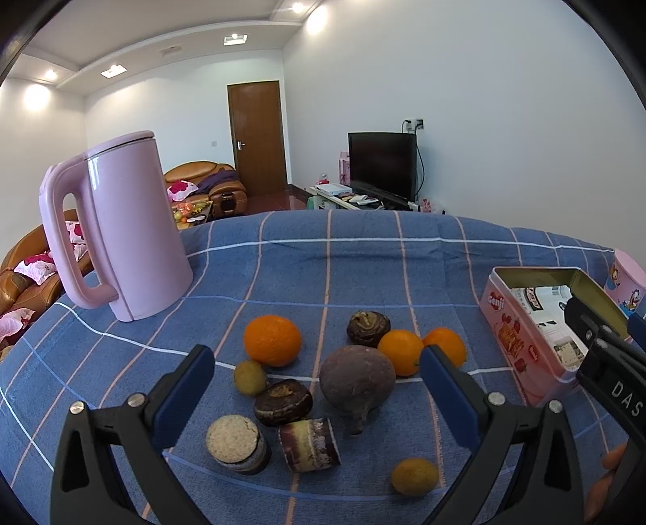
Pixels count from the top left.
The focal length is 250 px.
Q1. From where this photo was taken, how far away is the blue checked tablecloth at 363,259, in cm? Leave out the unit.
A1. 29.0

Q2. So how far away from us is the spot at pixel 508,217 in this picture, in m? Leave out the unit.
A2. 0.937

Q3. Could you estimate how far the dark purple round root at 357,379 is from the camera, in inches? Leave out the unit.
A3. 5.3

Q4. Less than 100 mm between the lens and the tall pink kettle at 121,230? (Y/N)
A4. N.

